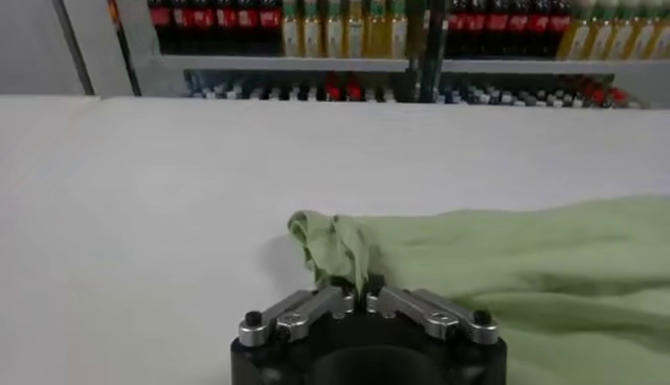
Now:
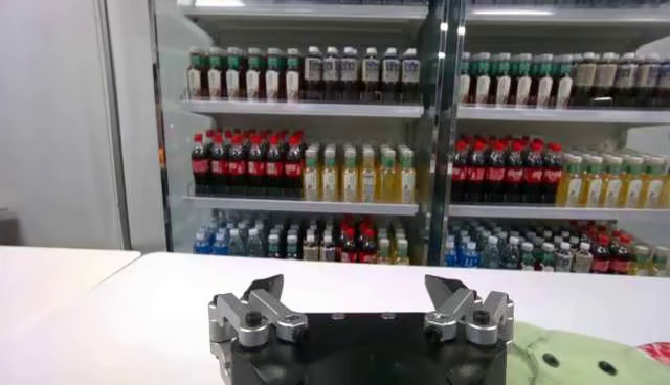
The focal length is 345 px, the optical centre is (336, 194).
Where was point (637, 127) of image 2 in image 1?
out of view
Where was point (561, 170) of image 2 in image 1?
[570, 15]
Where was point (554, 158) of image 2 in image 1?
[564, 1]
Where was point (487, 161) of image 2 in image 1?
[489, 6]
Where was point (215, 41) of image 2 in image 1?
out of view
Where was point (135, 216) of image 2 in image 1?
[101, 88]
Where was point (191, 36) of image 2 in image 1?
out of view
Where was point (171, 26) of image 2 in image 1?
out of view
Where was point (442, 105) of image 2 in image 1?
out of view
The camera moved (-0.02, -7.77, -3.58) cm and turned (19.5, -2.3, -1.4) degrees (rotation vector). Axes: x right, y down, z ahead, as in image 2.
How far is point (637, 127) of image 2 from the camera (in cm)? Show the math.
In image 1: out of view, so can't triangulate
Depth ≈ 150.6 cm
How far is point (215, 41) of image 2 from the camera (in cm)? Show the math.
In image 1: out of view, so can't triangulate
Depth ≈ 144.6 cm
